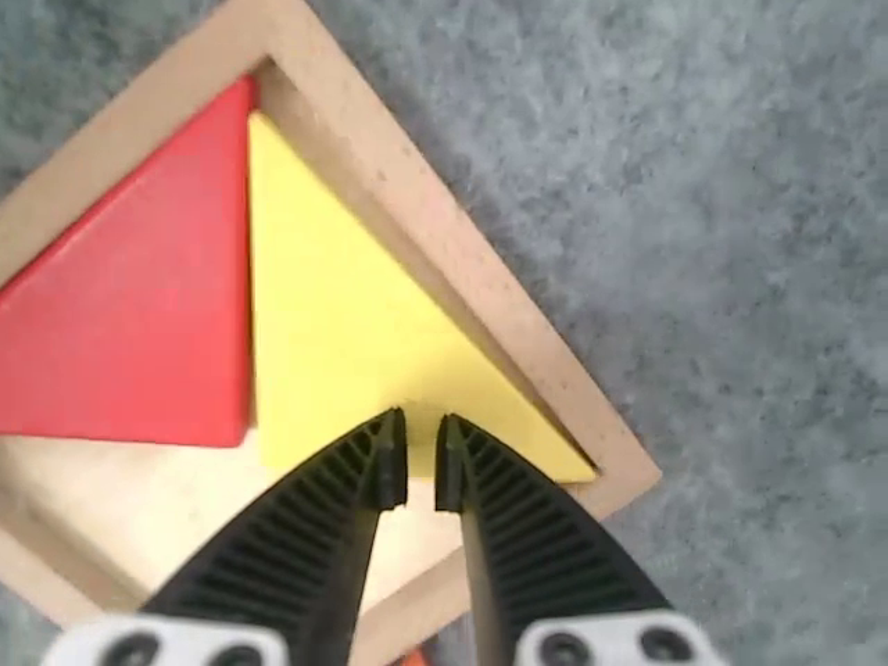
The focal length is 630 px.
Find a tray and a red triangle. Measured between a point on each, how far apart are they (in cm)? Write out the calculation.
Tray: at (464, 264), depth ≈ 11.9 cm
Red triangle: at (125, 319), depth ≈ 11.8 cm
Offset across the image ≈ 6.4 cm
Depth offset = 11.9 - 11.8 = 0.1 cm
Total distance = √(offset across the image² + depth offset²) = √(6.4² + 0.1²) = 6.4 cm
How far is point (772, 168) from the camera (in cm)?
12.4
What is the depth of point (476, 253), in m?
0.118
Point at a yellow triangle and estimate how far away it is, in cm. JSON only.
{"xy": [347, 305], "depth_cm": 12.2}
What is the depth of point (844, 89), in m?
0.120
